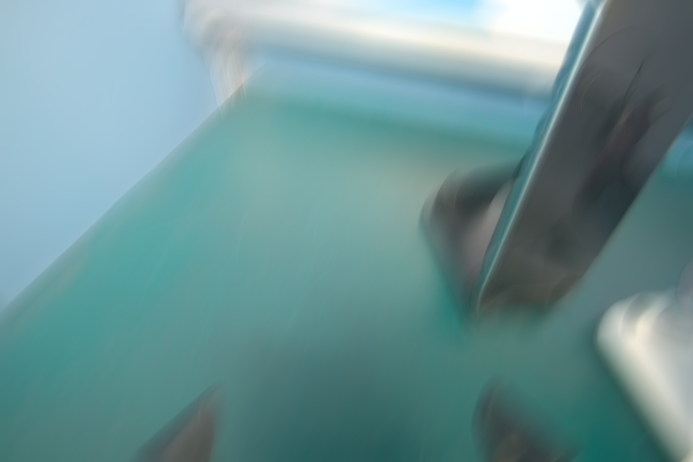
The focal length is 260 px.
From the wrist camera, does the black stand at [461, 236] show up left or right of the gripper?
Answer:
Right.
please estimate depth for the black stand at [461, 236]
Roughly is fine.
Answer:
0.22 m.
